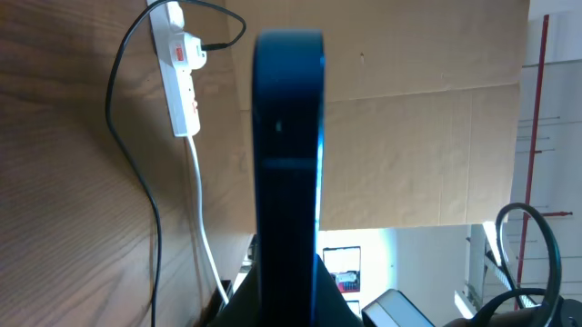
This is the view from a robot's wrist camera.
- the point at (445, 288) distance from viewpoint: 355.4cm
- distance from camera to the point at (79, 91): 28.1cm
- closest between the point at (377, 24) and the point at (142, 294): The point at (142, 294)
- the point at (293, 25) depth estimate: 80.6cm
